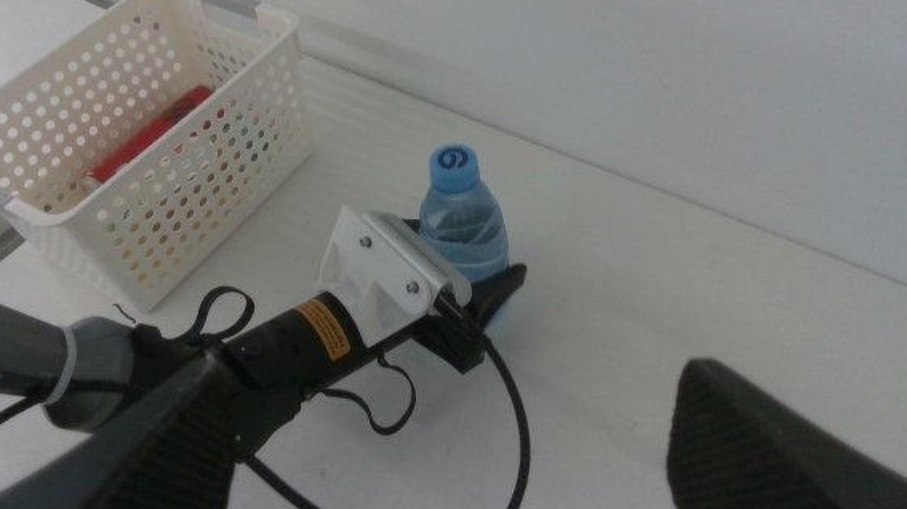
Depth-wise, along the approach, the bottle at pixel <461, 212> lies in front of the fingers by 12.9 in.
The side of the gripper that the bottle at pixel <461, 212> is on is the right.
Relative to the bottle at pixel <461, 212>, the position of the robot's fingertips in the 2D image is lower.
